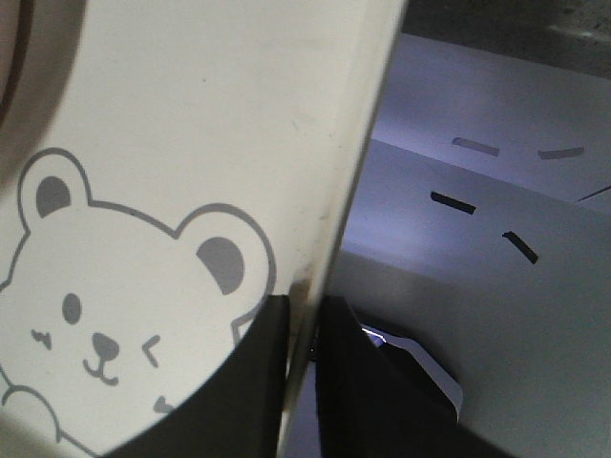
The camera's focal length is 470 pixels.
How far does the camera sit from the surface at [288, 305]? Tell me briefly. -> 111 millimetres or so.
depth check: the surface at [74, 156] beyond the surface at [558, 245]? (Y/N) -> N
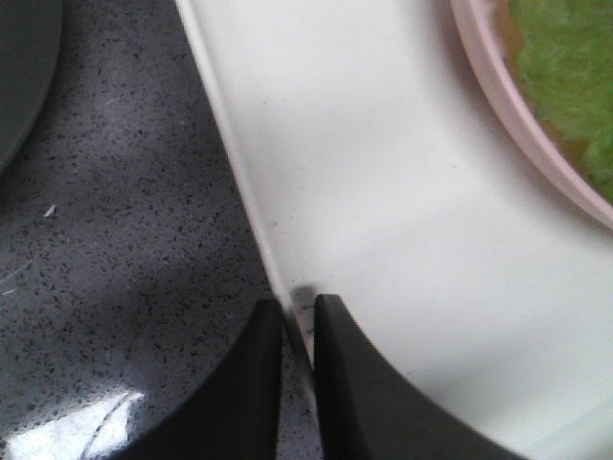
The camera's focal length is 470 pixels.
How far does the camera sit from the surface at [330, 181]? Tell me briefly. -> 145 millimetres or so.
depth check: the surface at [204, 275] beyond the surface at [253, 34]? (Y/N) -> Y
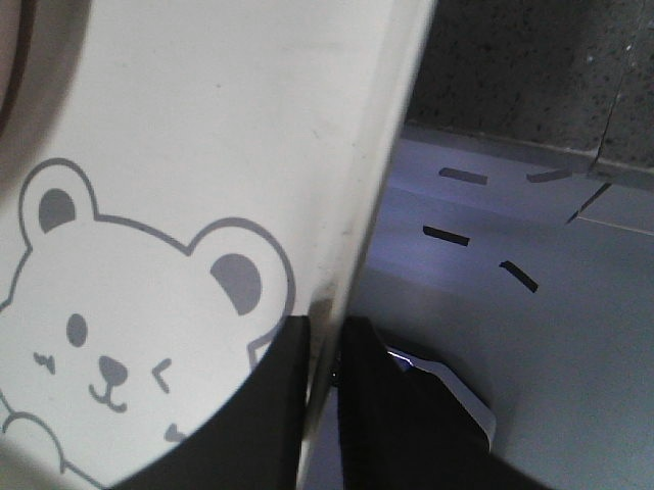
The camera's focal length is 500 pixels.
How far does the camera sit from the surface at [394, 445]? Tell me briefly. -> 68 millimetres or so.
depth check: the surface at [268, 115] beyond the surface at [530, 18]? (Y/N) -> N
